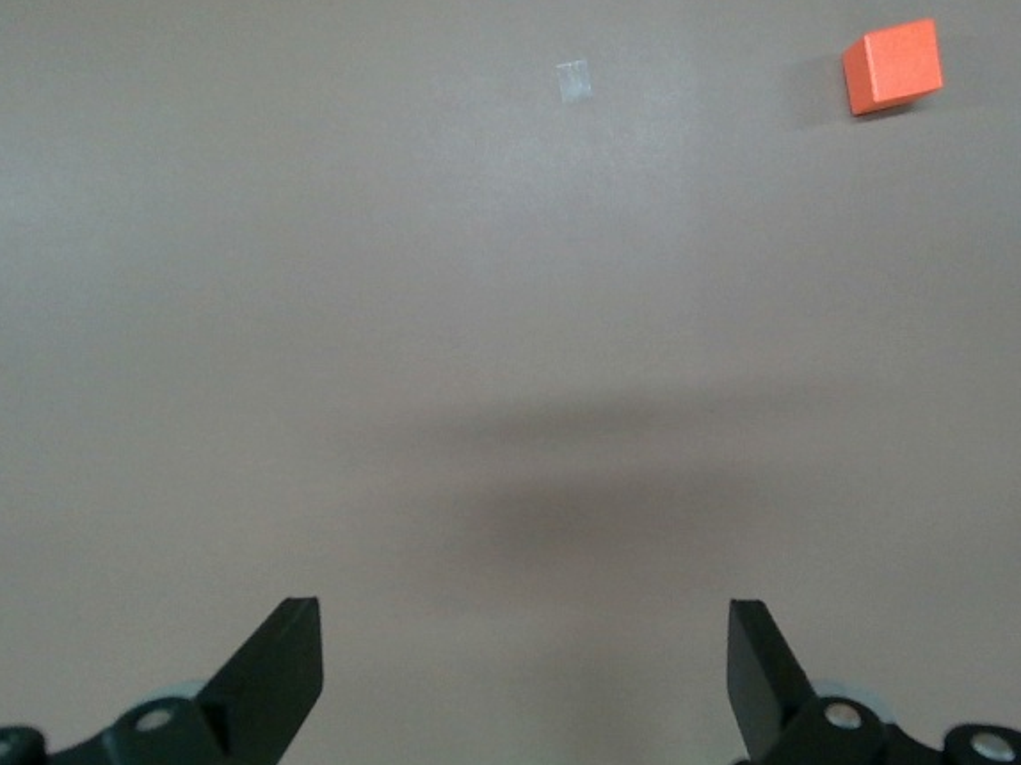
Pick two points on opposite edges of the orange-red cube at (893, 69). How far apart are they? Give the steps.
Physical size ≈ 5.6 cm
Edge pixels: (883, 28), (902, 104)
Size in pixels = sqrt((902 - 883)^2 + (104 - 28)^2) = 78 px
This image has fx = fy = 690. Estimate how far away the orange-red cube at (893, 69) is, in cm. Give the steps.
Depth = focal length * physical size / size in pixels = 690 * 5.6 / 78 = 49.5 cm
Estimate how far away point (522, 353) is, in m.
0.582
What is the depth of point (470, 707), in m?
0.635
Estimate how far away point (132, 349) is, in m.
0.599
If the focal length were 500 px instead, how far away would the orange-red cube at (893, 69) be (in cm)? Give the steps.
Depth = focal length * physical size / size in pixels = 500 * 5.6 / 78 = 35.9 cm
